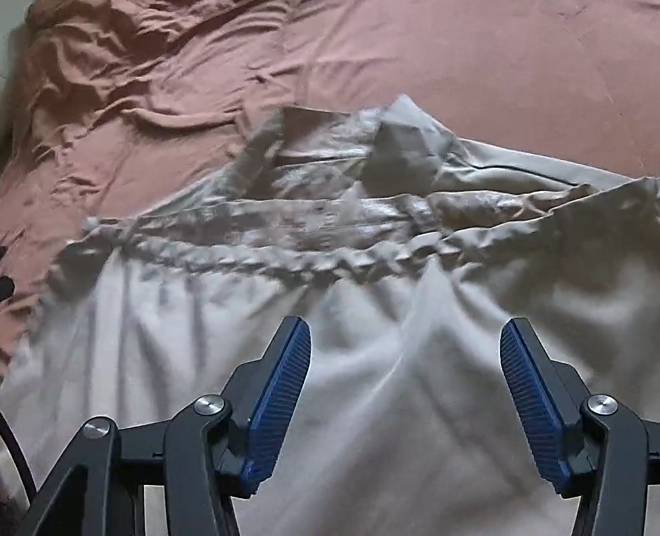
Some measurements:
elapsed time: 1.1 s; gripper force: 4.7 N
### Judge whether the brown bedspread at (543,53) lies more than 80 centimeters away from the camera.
no

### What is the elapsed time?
The elapsed time is 1.1 s.

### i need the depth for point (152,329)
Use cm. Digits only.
33.4

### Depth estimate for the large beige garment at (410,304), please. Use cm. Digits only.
26.8

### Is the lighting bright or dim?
The lighting is fairly dim and soft.

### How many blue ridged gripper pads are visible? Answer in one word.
Two

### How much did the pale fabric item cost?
I can't tell its price from the photo.

